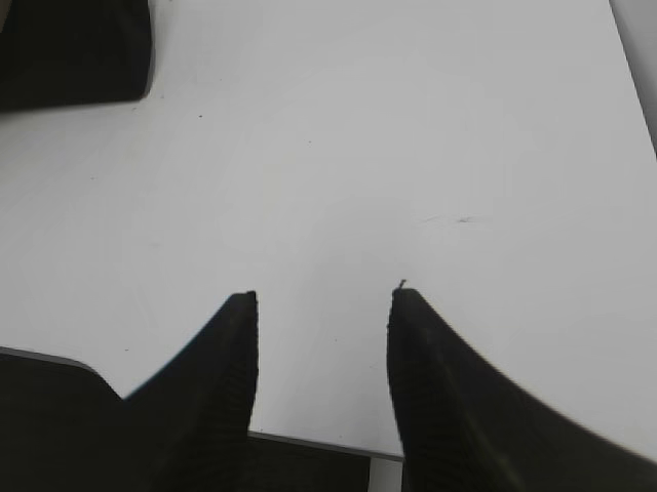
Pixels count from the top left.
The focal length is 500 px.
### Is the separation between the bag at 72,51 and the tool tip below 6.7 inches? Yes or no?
no

